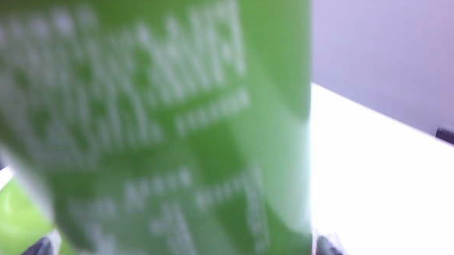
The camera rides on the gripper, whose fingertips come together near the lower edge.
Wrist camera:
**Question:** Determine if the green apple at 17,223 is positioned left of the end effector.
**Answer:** yes

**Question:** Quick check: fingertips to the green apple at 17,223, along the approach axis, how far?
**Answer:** Around 2.5 in forward.

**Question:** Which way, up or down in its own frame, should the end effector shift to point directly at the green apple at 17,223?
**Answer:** Shift down.

